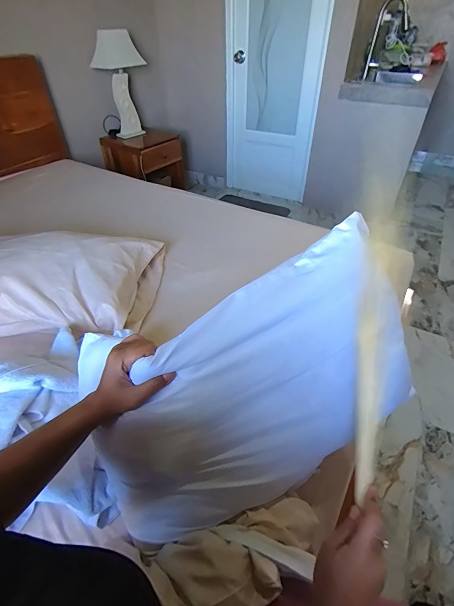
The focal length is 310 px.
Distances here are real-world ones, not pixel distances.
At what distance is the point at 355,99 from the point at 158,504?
234.8 cm

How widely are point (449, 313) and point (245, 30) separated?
6.988ft

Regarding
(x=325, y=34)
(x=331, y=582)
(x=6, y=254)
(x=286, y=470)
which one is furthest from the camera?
(x=325, y=34)

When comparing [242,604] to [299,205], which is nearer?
[242,604]

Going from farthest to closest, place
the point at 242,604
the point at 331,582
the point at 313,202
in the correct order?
the point at 313,202 → the point at 242,604 → the point at 331,582

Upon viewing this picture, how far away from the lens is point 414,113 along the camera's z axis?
179.7 cm

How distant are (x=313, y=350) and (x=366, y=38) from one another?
2441 mm

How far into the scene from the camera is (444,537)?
908 mm

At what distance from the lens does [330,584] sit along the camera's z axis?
355mm

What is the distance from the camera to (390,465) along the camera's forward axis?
1065 millimetres

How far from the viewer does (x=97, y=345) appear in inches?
18.70

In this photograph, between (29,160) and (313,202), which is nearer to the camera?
(29,160)

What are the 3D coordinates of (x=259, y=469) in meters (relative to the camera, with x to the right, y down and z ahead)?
(0.050, 0.251, 0.466)

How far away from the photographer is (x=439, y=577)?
33.42 inches

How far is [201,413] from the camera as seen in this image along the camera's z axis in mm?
424

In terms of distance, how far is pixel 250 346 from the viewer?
1.415ft

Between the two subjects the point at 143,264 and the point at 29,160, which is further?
the point at 29,160

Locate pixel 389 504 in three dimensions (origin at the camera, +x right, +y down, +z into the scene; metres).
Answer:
(0.513, 0.638, 0.979)

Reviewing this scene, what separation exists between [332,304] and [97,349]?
14.40 inches

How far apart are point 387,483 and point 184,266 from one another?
3.213 feet

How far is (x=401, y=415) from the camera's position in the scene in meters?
1.18

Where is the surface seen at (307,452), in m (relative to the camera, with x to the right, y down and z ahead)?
(0.131, 0.242, 0.503)

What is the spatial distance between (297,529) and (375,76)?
8.491 ft
